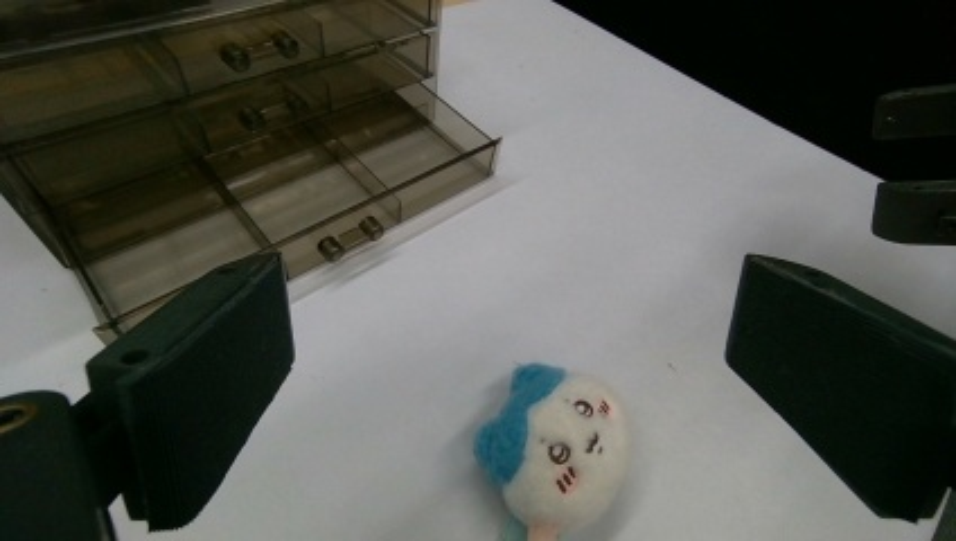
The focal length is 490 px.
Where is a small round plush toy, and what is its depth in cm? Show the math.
Position in the image: (553, 447)
Opposite edges: (512, 376), (600, 512)
Span in the image = sqrt((600 - 512)**2 + (512 - 376)**2) = 162 px
True span ~ 6.0 cm
Distance = focal length * true span / span in the image = 490 * 6.0 / 162 = 18.1 cm
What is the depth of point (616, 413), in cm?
19.5
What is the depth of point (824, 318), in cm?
7.8
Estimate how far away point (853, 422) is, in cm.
7.4
